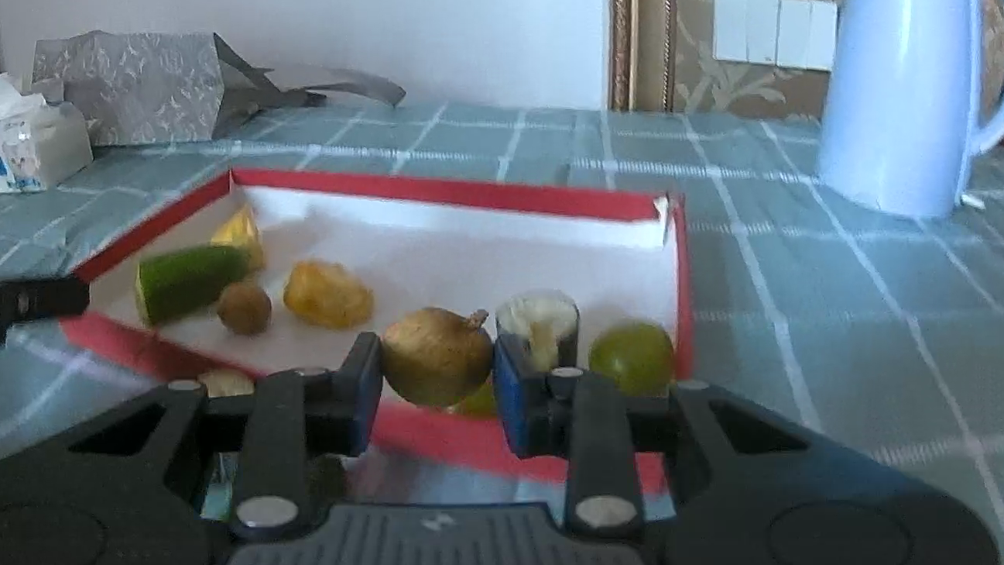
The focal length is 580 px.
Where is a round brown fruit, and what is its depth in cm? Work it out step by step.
Location: (436, 356)
Edge pixels: (436, 307), (436, 408)
Span in pixels = 408 - 307 = 101 px
True span ≈ 2.4 cm
Distance = focal length × true span / span in pixels = 580 × 2.4 / 101 = 13.8 cm
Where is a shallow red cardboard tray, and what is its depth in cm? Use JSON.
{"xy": [679, 273], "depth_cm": 26.4}
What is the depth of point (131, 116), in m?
0.580
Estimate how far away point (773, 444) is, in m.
0.069
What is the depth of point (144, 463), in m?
0.062
